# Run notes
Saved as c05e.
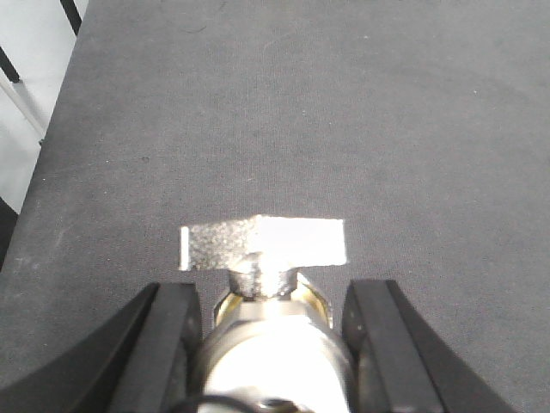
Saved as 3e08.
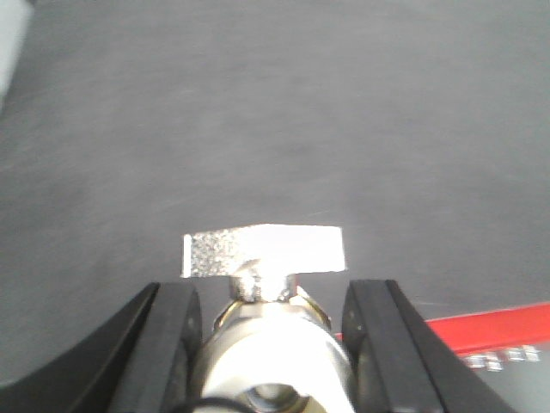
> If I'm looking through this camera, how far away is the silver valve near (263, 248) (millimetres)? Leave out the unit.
113
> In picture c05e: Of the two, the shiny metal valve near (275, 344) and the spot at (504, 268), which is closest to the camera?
shiny metal valve near (275, 344)
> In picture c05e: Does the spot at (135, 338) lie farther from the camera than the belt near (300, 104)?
no
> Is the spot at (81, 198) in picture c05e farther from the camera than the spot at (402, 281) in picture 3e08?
yes
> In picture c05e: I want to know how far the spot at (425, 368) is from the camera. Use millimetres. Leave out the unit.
78
